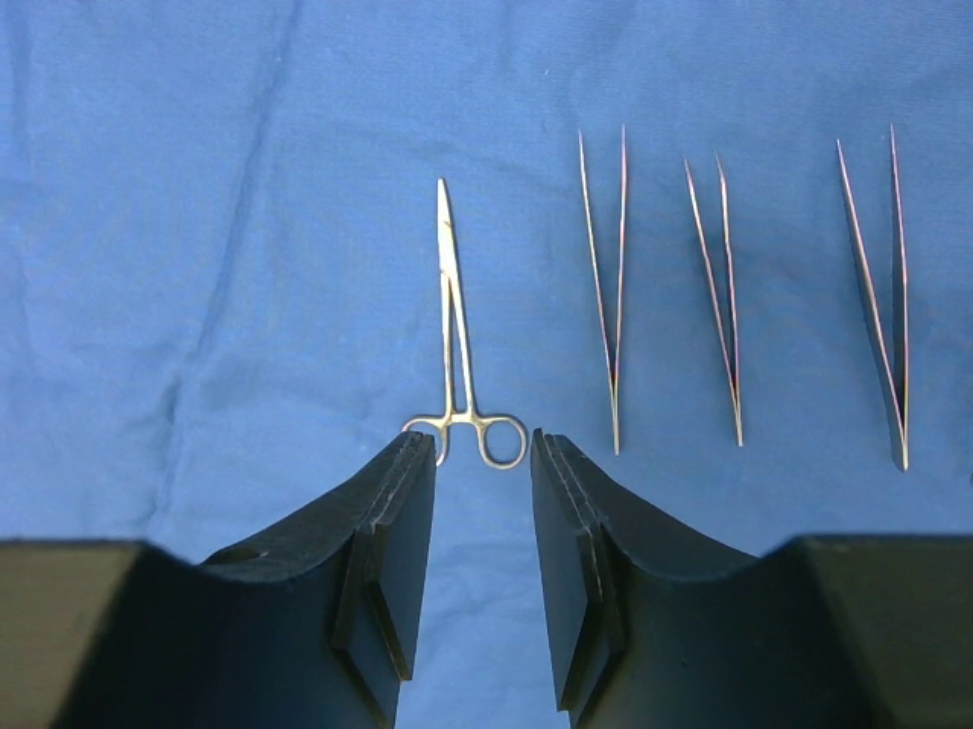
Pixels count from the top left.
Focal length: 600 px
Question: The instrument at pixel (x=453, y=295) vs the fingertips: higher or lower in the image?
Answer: higher

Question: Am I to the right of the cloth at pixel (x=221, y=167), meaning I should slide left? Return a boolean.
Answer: true

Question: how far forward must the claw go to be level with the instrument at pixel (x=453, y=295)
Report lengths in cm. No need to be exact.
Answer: 10 centimetres

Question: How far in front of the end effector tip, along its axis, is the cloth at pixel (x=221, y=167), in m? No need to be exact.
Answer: 0.14 metres

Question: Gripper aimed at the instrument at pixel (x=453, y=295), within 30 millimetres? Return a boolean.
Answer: false

